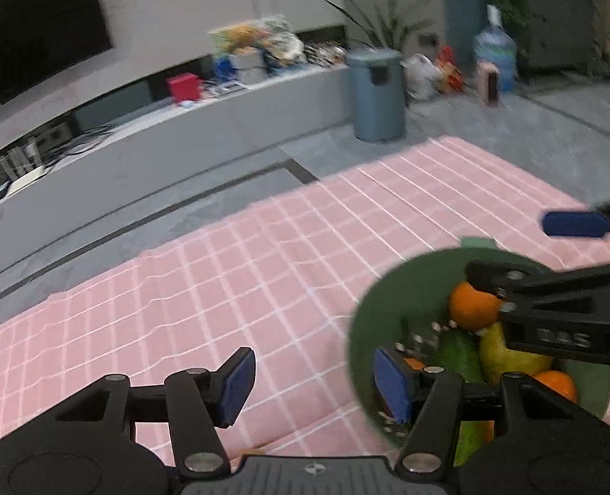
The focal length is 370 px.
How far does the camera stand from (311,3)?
63.91 inches

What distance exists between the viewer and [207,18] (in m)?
1.473

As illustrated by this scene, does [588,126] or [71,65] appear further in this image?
[588,126]

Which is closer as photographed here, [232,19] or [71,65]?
[71,65]

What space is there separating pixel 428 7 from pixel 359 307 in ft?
7.716

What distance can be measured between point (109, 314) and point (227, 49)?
1568 mm

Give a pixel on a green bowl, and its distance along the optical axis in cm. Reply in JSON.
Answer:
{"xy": [364, 332], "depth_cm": 25.7}

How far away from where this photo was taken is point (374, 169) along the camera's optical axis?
22.24 inches

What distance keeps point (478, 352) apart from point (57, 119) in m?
1.894

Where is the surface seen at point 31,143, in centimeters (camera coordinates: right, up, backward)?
(-129.2, 50.9, -134.7)

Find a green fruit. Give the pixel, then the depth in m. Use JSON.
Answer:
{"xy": [456, 357], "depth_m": 0.245}

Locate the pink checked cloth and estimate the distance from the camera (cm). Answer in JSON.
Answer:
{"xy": [212, 282], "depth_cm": 42.4}

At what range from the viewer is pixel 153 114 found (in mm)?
1568

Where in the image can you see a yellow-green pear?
(511,357)

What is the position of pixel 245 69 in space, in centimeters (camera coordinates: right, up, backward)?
(-28.4, 84.4, -159.7)

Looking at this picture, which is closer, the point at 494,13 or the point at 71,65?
the point at 71,65

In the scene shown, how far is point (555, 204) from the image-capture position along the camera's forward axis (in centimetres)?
42.9

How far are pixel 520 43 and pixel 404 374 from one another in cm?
274.8

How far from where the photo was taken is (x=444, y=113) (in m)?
1.770

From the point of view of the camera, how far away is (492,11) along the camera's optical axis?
5.692 ft

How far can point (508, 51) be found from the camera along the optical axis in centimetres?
178.4
